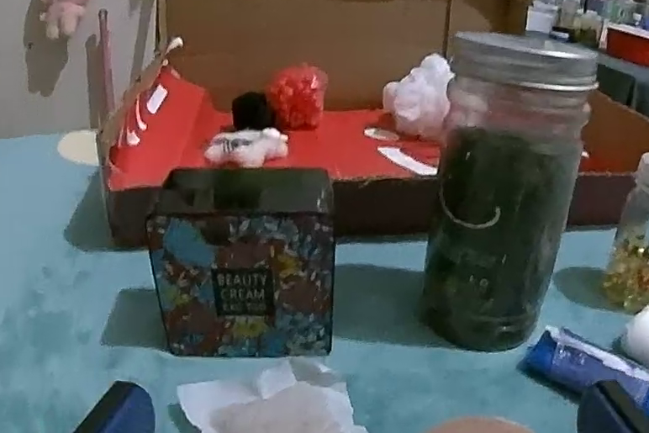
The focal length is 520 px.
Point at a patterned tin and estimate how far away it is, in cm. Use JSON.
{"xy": [244, 262], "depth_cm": 18.0}
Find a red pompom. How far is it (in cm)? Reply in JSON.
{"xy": [298, 94], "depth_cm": 42.6}
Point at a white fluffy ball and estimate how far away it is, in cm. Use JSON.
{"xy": [420, 94], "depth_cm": 43.1}
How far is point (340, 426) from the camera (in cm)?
16.6
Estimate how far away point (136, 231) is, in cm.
26.0
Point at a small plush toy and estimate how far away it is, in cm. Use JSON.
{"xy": [246, 147], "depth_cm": 36.8}
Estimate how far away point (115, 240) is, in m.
0.261
